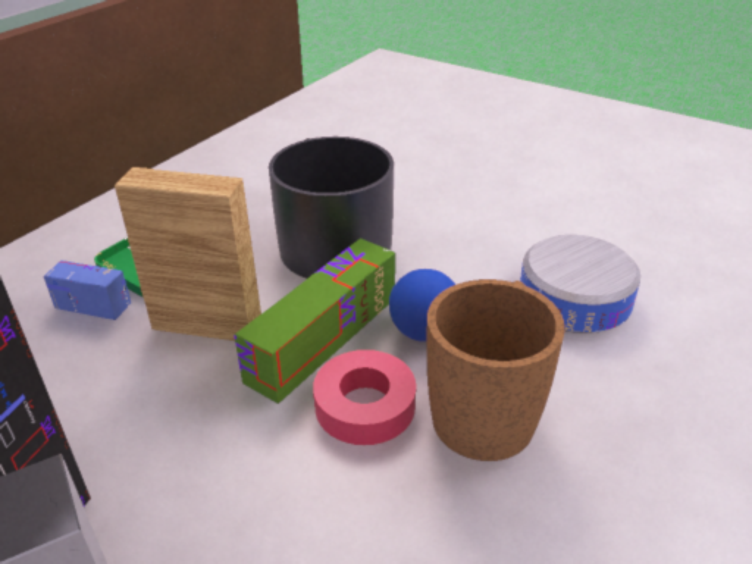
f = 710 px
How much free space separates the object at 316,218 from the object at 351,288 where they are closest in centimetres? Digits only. 0.7
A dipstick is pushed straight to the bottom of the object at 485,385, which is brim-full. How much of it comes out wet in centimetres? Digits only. 7.6
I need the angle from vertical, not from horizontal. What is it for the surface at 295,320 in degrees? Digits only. 89
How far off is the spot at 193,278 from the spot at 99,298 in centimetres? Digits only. 8.9
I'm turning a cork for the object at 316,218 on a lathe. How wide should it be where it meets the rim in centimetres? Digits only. 9.1
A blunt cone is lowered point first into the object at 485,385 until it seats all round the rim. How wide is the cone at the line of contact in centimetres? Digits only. 6.7
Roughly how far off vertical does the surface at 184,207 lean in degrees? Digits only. 0
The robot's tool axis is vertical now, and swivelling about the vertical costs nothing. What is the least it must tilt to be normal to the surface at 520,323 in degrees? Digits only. 88
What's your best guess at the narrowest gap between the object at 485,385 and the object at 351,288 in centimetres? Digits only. 7.7
